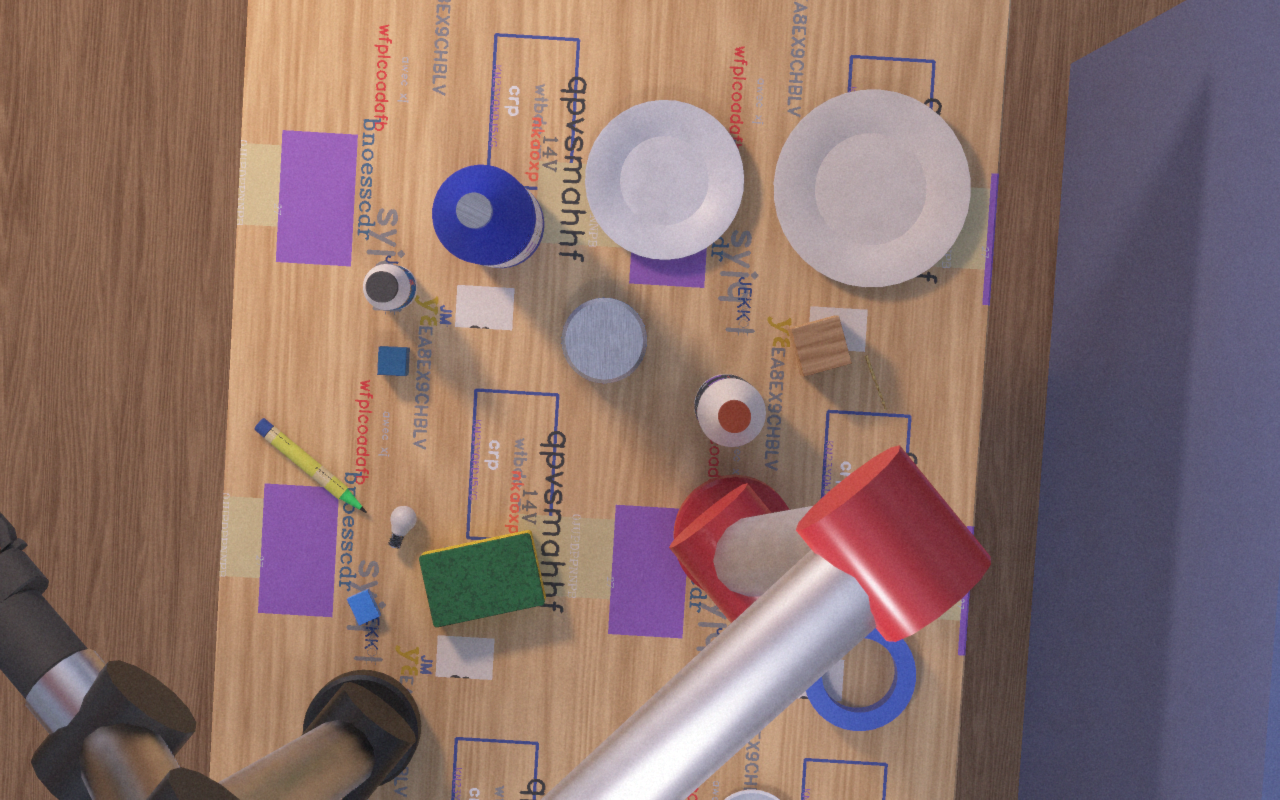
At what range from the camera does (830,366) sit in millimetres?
1902

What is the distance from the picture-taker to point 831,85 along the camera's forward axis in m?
1.937

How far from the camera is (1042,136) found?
9.373 feet

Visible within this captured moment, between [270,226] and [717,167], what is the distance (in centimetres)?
45.3

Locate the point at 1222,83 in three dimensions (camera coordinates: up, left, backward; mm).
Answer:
(341, -627, -2080)

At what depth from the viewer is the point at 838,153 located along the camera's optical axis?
1.936 metres

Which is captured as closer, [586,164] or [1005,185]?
[586,164]

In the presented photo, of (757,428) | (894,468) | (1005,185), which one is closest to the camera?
(894,468)

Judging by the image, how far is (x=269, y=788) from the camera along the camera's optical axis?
151.5 centimetres

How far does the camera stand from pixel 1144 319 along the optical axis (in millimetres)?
2344

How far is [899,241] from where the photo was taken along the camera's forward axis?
1939mm

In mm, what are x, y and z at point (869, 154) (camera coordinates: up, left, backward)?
(246, -230, -1936)

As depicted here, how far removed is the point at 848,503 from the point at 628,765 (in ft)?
0.837

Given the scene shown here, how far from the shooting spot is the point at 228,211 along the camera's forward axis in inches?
112.77

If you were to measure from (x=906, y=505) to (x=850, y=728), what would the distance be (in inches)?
27.11

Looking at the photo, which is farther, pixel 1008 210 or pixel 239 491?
pixel 1008 210

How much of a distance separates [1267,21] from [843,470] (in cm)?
61.9
